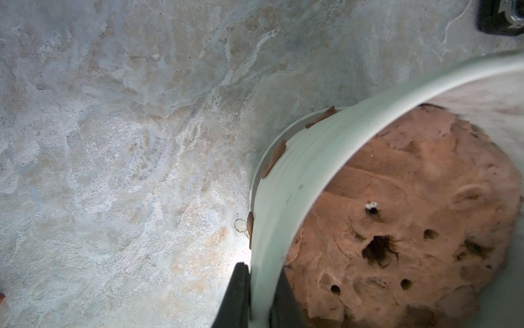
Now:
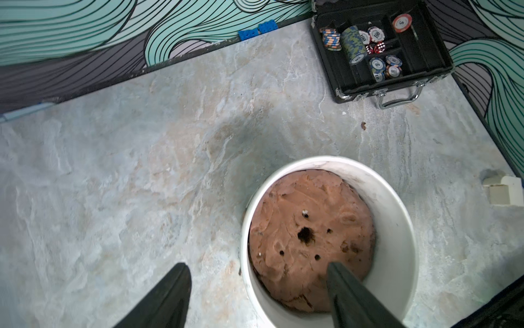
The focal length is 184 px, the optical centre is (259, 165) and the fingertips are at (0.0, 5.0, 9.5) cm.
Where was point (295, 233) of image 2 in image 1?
[357, 252]
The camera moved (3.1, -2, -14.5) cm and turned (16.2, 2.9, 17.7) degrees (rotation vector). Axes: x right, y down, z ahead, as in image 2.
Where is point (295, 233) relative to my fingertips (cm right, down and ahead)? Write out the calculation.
Match in image 1: (357, 252)
Lens distortion: small
Without the rotation = (357, 252) rotated by (-16.2, -2.9, -17.7) degrees = (394, 281)
Shift in x = 394 - 295 = 99 px
Pixels from centre = 394 - 259 = 135 px
Depth = (focal length * move right - pixels from centre * move ahead) / shift = (184 * 3.1 - 135 * (-14.5)) / 99 = (570.4 - (-1957.5)) / 99 = 2527.9 / 99 = 25.5 cm
Right of the camera ≈ 5.1 cm
Down from the camera ≈ 8.9 cm
Offset = (right, down, depth) - fingertips = (5.1, 8.9, 25.5) - (0.0, 5.0, 9.5) = (5.1, 3.9, 16.0) cm
Would closing now pinch that exact spot? no
